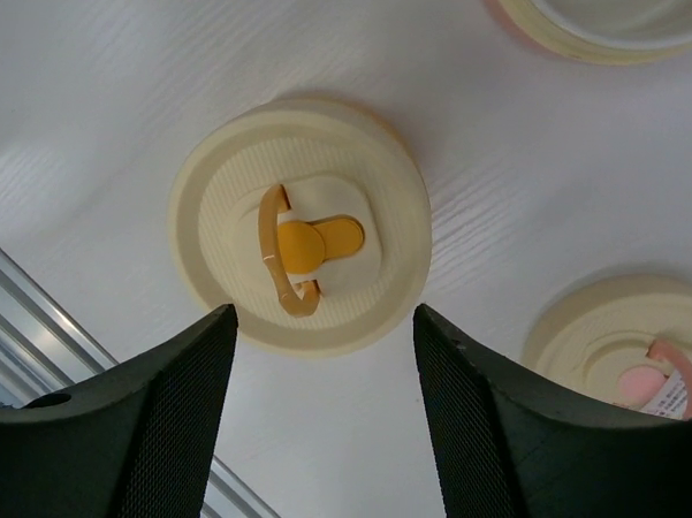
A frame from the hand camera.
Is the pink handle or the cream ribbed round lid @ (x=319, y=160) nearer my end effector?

The cream ribbed round lid.

